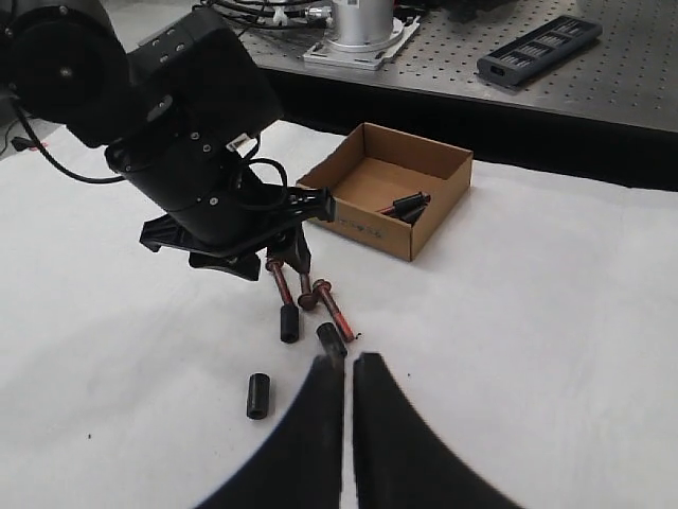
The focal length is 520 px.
**Question:** ok so the sleeved bolt at [408, 205] and the white-covered table at [551, 298], which one is further away from the camera in this shot
**Answer:** The sleeved bolt is the farther one.

**Question:** ok so the open cardboard box at [366, 225] and the spot at pixel [450, 354], which one is further away from the camera in this shot
**Answer:** The open cardboard box at [366, 225] is the farther one.

**Question:** ok so the spot at pixel [387, 250] and the spot at pixel [55, 225], which one is further away from the camera in this shot
**Answer:** The spot at pixel [55, 225] is the farther one.

**Question:** ok so the spot at pixel [93, 291] and the spot at pixel [94, 76], which one is further away from the camera in this shot
**Answer:** The spot at pixel [93, 291] is the farther one.

**Question:** ok so the spot at pixel [366, 389] and the spot at pixel [188, 60], which one is further away from the camera in this shot
**Answer:** The spot at pixel [188, 60] is the farther one.

**Question:** Estimate the distance that separates the spot at pixel [387, 250] and the open cardboard box at [366, 225].
**Answer:** Roughly 3.6 cm in a straight line.

